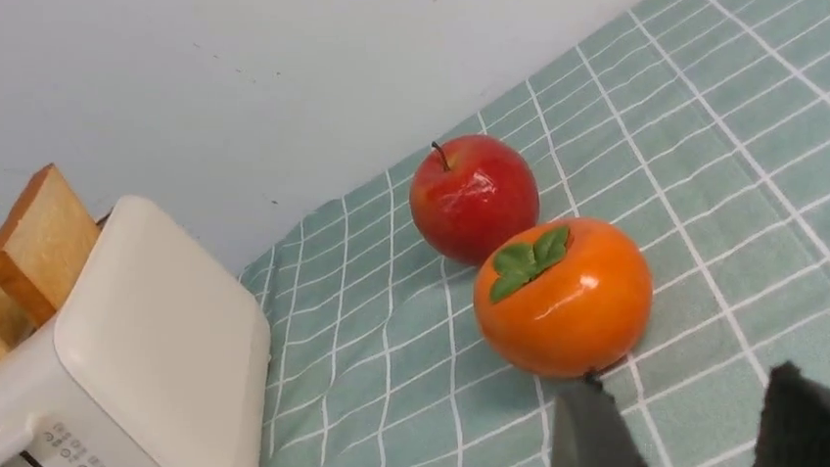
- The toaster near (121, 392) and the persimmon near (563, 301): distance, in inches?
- 9.1 in
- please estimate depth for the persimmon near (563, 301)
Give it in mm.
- 397 mm
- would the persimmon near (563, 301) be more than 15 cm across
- no
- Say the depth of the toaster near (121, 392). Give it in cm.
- 46.8 cm
